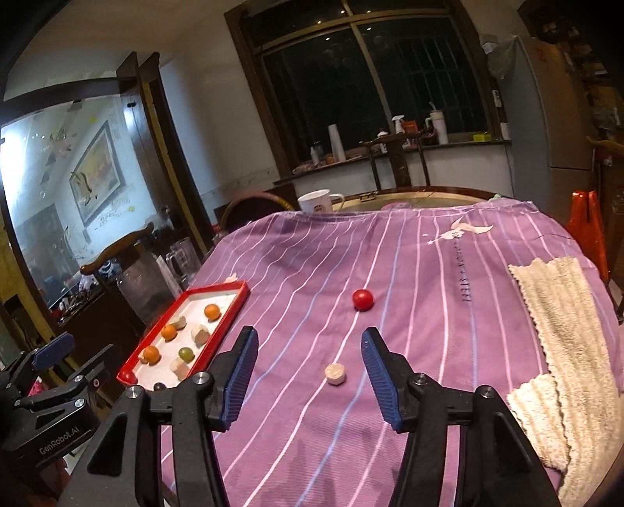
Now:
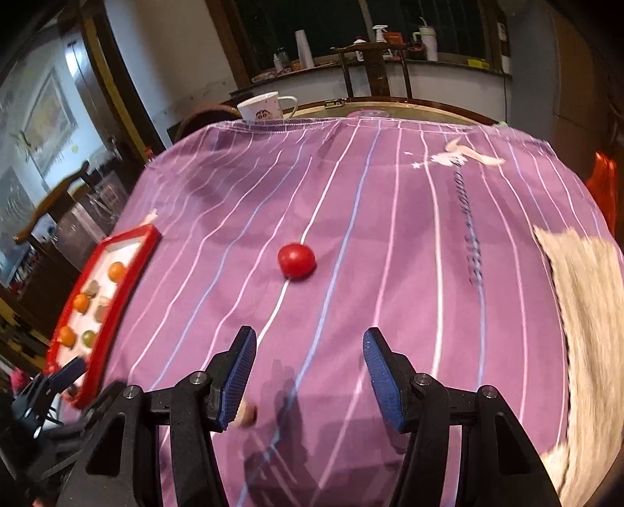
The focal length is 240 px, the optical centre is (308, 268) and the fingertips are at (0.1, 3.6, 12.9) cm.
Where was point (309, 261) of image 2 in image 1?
[371, 299]
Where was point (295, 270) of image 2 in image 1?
[363, 304]
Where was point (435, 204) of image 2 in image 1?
[441, 264]
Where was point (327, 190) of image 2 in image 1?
[374, 263]
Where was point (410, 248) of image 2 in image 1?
[427, 288]
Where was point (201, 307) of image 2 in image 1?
[299, 330]
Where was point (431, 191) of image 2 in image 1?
[439, 257]
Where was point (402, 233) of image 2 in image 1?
[422, 283]
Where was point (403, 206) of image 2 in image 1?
[422, 269]
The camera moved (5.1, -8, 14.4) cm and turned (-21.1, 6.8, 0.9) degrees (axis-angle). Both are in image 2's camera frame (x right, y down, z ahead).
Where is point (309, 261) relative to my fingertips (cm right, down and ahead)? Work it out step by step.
Match in image 1: (371, 299)
Lens distortion: small
Corrected for the turn = (371, 299) rotated by (21.1, -6.8, -0.9) degrees = (342, 209)
Disparity in y = 209 - 261 = -52 px
Pixels from centre = 209 - 268 = -59 px
Depth = (focal length * move down - pixels from centre * move ahead) / disparity = (240 * (-8) - (-59) * 14.4) / (-52) = (-1920 - (-849.6)) / (-52) = -1070.4 / (-52) = 20.6 cm
Right of the camera = (x - centre x) * depth / focal length = (309 - 308) * 20.6 / 240 = 0.1 cm
Down from the camera = (y - centre y) * depth / focal length = (261 - 268) * 20.6 / 240 = -0.6 cm
From the fingertips = (right, down, depth) - fingertips = (0.1, -0.6, 20.6) - (0.1, 3.6, 12.9) = (0.0, -4.2, 7.7) cm
Between the fingers? no
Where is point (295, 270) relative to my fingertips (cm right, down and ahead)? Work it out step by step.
Match in image 1: (363, 304)
Lens distortion: small
Corrected for the turn = (363, 304) rotated by (21.1, -6.8, -0.9) degrees = (334, 214)
Disparity in y = 214 - 270 = -56 px
Pixels from centre = 214 - 268 = -54 px
Depth = (focal length * move down - pixels from centre * move ahead) / disparity = (240 * (-8) - (-54) * 14.4) / (-56) = (-1920 - (-777.6)) / (-56) = -1142.4 / (-56) = 20.4 cm
Right of the camera = (x - centre x) * depth / focal length = (295 - 308) * 20.4 / 240 = -1.1 cm
Down from the camera = (y - centre y) * depth / focal length = (270 - 268) * 20.4 / 240 = 0.2 cm
From the fingertips = (right, down, depth) - fingertips = (-1.1, 0.2, 20.4) - (0.1, 3.6, 12.9) = (-1.2, -3.4, 7.5) cm
Between the fingers? no
